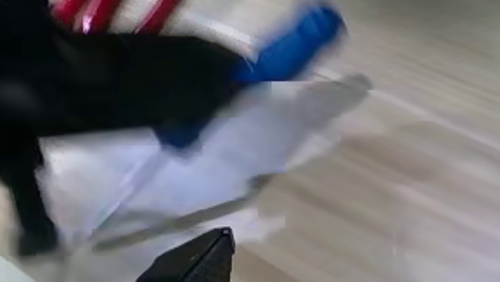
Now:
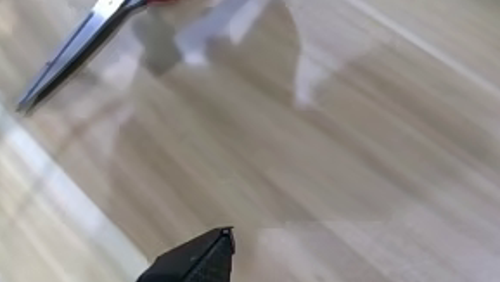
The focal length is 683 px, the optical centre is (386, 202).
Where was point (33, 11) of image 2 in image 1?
out of view
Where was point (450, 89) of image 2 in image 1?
[367, 113]
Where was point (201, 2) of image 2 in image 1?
hidden
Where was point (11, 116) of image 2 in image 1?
out of view
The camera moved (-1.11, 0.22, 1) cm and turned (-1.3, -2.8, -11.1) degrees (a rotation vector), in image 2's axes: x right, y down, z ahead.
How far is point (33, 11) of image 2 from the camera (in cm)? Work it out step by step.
In image 1: out of view, so can't triangulate
Depth ≈ 32.8 cm
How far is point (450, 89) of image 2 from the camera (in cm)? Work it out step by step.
In image 1: (367, 113)
Lens distortion: small
Corrected for the turn = (367, 113) rotated by (1.3, 2.8, 11.1) degrees = (419, 98)
Parallax in x = 419 − 450 = -31 px
Pixels from centre = 419 − 386 = 33 px
Depth = (focal length × move right − pixels from centre × move ahead) / parallax = (683 × (-1.11) − 33 × 1) / (-31) = (-758.13 − 33) / (-31) = -791.13 / (-31) = 25.5 cm
